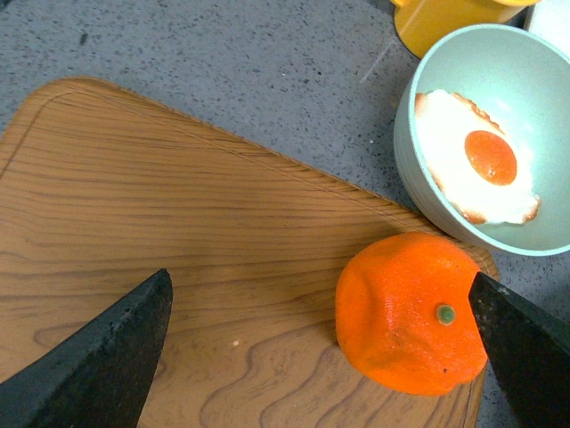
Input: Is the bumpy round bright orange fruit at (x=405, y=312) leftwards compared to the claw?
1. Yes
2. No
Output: 2.
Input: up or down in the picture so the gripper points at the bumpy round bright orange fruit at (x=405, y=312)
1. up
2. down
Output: 2.
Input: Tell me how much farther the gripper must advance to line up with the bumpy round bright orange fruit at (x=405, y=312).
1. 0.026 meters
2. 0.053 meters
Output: 1.
